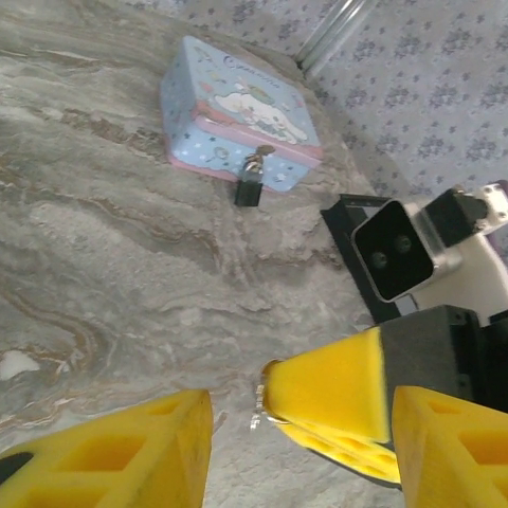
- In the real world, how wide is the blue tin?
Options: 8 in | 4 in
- 8 in
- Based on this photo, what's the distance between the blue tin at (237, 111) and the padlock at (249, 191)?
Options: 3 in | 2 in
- 3 in
